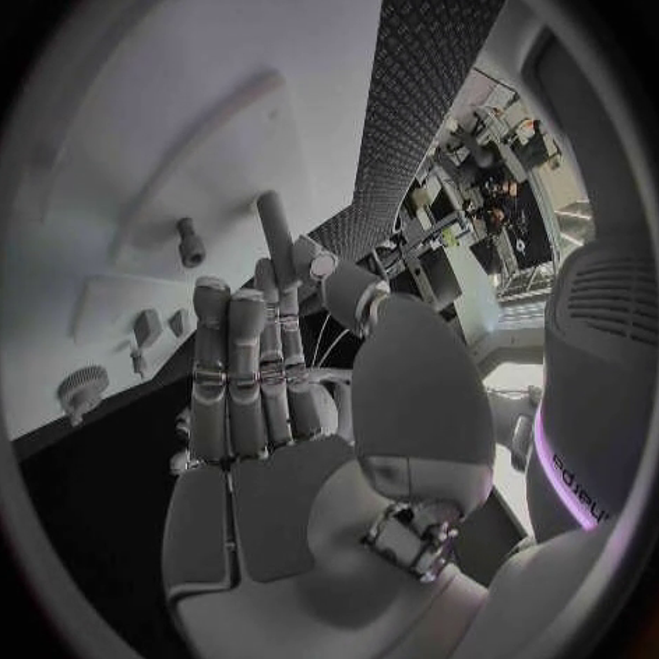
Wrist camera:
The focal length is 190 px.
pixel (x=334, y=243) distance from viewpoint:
31.0 cm
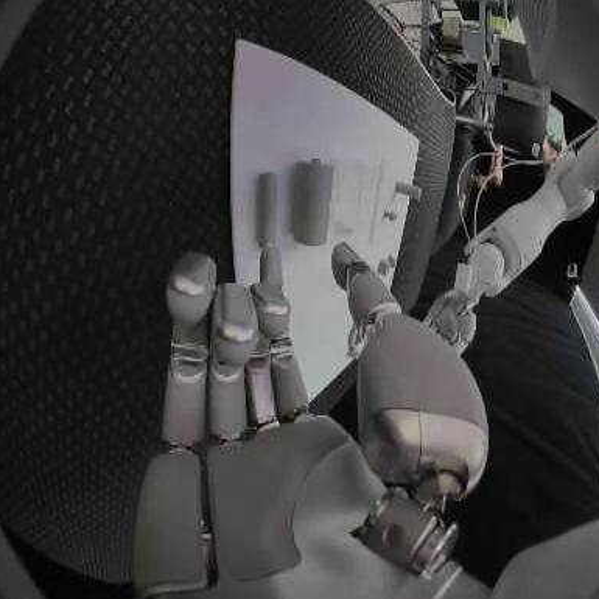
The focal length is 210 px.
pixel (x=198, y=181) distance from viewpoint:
12.9 cm
